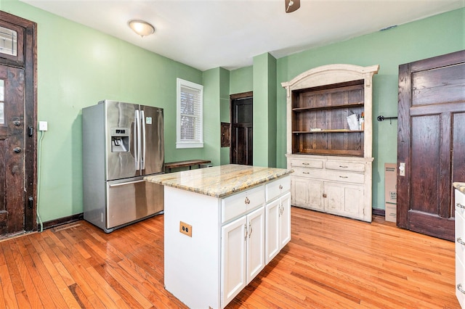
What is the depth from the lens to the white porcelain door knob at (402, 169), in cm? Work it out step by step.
Edges: (402, 162), (401, 176)
True size across the line of sight ≈ 18.7 cm
Size in pixels = √((402 − 401)² + (176 − 162)²) = 14 px
Focal length ≈ 210 px
Depth = focal length × true size ÷ size in pixels = 210 × 18.7 ÷ 14 = 280.5 cm
